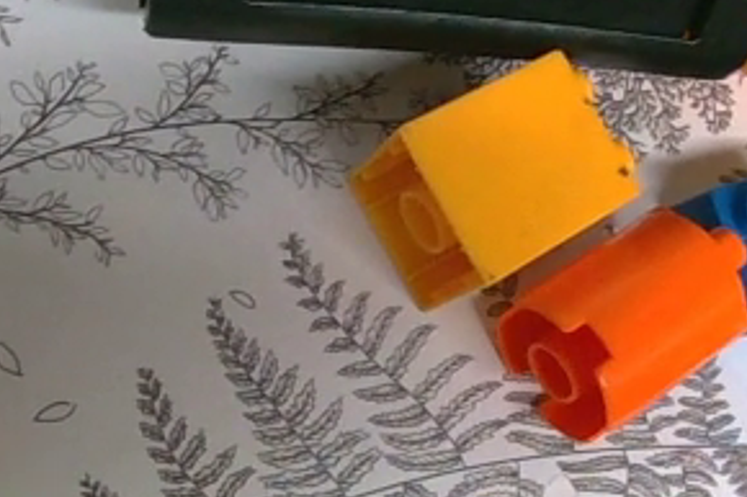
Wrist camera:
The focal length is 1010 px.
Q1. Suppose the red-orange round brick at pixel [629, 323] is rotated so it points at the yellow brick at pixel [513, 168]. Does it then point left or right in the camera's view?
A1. left

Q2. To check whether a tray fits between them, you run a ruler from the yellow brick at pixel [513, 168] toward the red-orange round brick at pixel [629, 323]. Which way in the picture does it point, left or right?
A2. right

